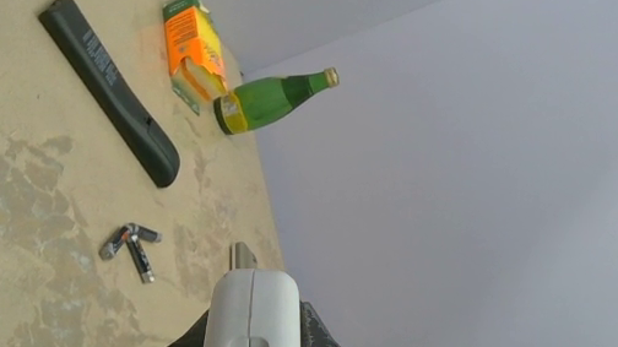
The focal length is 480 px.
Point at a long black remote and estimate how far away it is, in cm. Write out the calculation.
Position in the image: (61, 17)
Endpoints: (52, 4), (173, 179)
Apparent size = √((173 − 52)² + (179 − 4)²) = 213 px
Actual size ≈ 17.8 cm
Distance = focal length × actual size ÷ apparent size = 480 × 17.8 ÷ 213 = 40.1 cm
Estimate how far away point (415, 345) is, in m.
0.798
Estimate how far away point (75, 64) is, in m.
0.388
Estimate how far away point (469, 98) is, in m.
0.849
